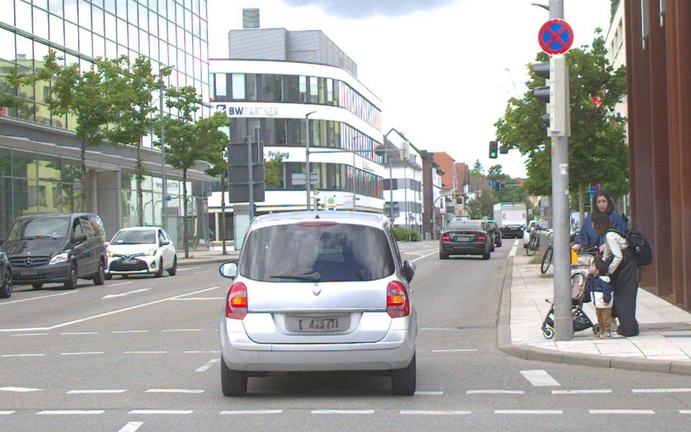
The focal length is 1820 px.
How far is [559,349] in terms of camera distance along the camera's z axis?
18999 mm

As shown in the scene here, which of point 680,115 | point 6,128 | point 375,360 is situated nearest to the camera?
point 375,360

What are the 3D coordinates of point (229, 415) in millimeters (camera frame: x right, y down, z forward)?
(-886, 1507, 13820)

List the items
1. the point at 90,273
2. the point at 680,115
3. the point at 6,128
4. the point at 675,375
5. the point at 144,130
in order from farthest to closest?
the point at 144,130 → the point at 6,128 → the point at 90,273 → the point at 680,115 → the point at 675,375

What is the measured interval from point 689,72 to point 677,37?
2882 mm

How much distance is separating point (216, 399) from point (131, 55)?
2253 inches

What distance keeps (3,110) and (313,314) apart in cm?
3868

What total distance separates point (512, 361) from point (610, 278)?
218 centimetres

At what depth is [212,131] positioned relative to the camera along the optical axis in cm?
7995

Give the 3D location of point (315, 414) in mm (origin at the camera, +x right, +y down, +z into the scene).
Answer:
(-230, 1505, 13852)

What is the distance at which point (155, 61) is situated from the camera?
70566 millimetres

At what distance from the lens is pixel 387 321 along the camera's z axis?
47.8ft

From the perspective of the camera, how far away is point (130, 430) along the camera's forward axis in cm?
1291

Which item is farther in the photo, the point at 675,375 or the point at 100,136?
the point at 100,136

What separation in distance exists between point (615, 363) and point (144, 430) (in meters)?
6.16

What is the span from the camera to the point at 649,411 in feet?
46.2

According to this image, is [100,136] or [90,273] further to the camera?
[100,136]

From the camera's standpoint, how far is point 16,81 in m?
51.7

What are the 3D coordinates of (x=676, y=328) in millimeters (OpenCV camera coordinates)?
(3952, 1333, 21743)

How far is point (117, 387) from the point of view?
1642 centimetres

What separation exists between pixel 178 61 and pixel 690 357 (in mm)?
56308

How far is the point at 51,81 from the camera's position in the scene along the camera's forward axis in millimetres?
52664

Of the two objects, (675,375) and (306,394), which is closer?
(306,394)
